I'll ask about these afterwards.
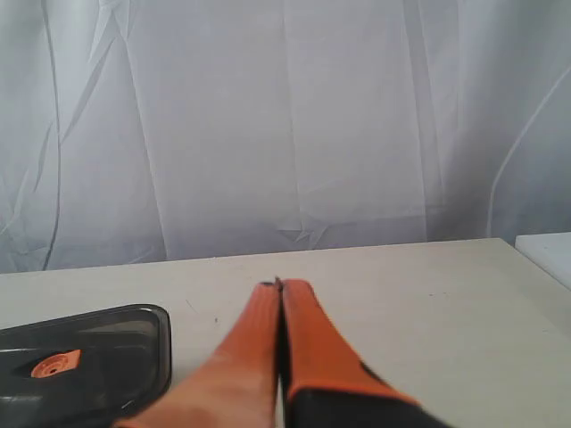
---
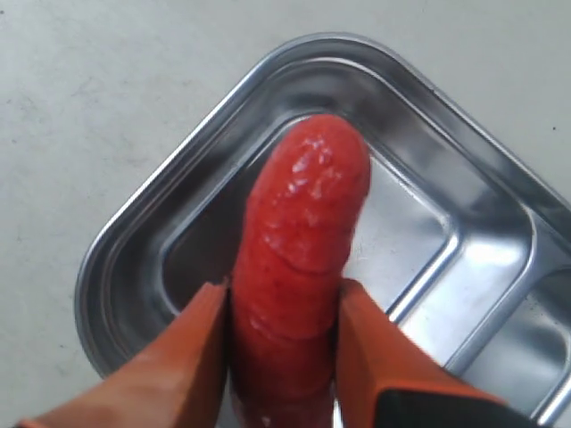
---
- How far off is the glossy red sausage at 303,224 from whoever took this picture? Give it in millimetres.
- In camera coordinates, the glossy red sausage at 303,224 has a depth of 91 mm.
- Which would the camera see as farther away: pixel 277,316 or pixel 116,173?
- Between pixel 277,316 and pixel 116,173, the one lying at greater depth is pixel 116,173.
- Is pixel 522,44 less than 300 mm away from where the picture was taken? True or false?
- true
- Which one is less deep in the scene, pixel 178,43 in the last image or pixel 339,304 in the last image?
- Between pixel 339,304 in the last image and pixel 178,43 in the last image, the nearer to the camera turns out to be pixel 339,304 in the last image.
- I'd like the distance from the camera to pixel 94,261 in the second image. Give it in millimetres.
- Pixel 94,261 in the second image sits 146 mm from the camera.
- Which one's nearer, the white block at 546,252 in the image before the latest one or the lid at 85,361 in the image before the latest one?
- For the white block at 546,252 in the image before the latest one versus the lid at 85,361 in the image before the latest one, closer to the camera is the lid.
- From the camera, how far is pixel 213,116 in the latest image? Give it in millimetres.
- From the lens, pixel 213,116 in the latest image is about 145 mm away.
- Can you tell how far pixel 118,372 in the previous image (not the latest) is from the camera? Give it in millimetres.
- The z-distance from the camera to pixel 118,372 in the previous image (not the latest) is 367 mm.
